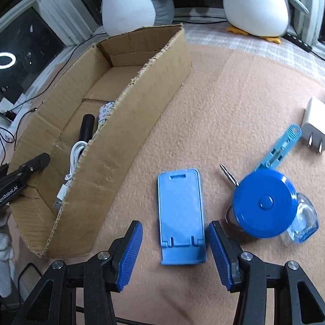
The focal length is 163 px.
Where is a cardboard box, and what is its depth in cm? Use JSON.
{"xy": [132, 111], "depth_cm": 11.1}
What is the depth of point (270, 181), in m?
0.100
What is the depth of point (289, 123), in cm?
12.8
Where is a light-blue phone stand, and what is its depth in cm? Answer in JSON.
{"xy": [181, 210], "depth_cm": 12.9}
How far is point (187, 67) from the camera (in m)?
0.155
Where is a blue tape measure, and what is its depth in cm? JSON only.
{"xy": [263, 202], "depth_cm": 9.9}
